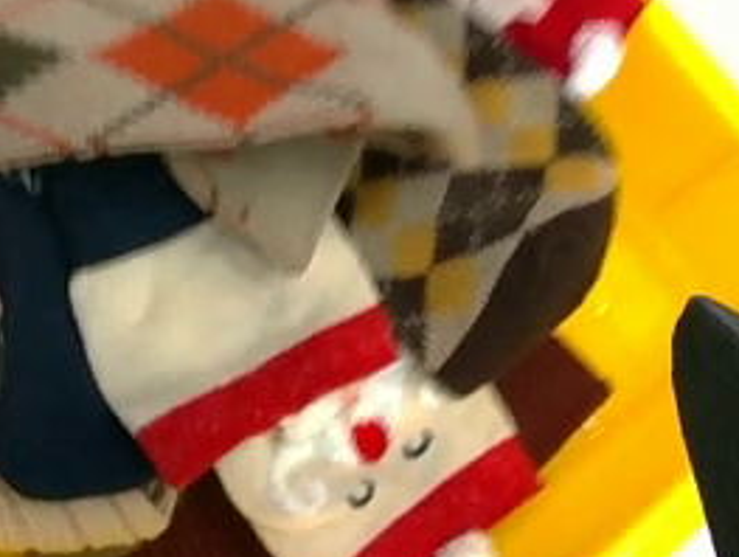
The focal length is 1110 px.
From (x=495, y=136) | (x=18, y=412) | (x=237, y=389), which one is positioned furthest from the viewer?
(x=495, y=136)

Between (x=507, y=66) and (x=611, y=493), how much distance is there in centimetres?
11.3

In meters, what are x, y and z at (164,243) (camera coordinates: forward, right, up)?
(0.249, -0.046, 0.008)

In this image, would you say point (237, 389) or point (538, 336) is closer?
point (237, 389)

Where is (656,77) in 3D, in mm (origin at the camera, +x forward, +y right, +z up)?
(298, 78, 55)

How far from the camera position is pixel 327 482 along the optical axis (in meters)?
0.272

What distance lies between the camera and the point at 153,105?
0.219 metres

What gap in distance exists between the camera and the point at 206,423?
246 mm

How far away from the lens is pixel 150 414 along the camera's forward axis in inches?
9.49

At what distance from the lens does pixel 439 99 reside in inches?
9.62

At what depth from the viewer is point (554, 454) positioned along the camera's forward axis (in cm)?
30.4

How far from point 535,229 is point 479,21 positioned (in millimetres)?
58

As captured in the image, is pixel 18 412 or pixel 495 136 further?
pixel 495 136

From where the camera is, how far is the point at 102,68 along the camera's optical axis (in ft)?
0.715

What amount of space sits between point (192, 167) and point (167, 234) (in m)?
0.017

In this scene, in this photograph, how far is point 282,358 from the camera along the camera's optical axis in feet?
0.851

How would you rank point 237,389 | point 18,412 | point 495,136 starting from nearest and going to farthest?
1. point 18,412
2. point 237,389
3. point 495,136

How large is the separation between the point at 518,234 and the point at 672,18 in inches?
2.98

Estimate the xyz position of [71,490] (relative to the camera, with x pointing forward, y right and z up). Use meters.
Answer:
(0.230, -0.061, -0.043)

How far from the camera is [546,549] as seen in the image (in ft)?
0.924

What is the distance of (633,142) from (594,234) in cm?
4.3

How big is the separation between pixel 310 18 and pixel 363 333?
0.078 meters
